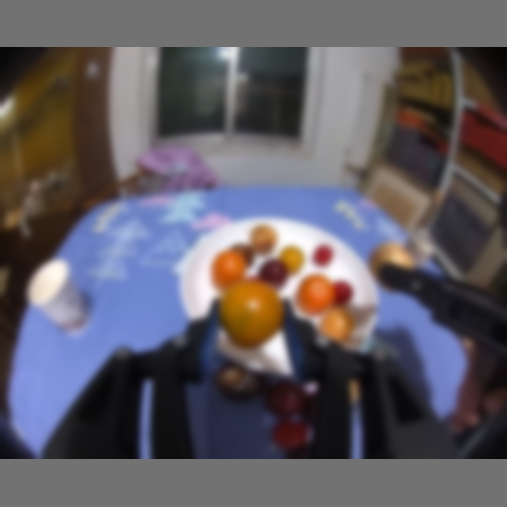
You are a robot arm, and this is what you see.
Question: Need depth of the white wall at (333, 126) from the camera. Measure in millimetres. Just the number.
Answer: 1059

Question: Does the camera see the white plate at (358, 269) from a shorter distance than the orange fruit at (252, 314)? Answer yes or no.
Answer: No.

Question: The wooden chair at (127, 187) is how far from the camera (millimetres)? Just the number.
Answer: 838

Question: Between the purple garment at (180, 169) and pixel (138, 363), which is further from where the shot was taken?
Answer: purple garment at (180, 169)

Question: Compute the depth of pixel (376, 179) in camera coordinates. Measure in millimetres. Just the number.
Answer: 1146

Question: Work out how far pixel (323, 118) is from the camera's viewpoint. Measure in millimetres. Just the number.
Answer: 1023

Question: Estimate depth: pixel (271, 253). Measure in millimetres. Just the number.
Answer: 307

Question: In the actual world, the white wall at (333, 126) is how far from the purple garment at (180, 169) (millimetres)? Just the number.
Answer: 1060

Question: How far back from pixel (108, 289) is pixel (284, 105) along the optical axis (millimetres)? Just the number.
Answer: 816

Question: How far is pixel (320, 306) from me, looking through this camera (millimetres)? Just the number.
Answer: 206

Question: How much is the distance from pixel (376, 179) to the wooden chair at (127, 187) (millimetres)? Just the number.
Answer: 1636

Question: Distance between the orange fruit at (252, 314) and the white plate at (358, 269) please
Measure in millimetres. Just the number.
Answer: 233

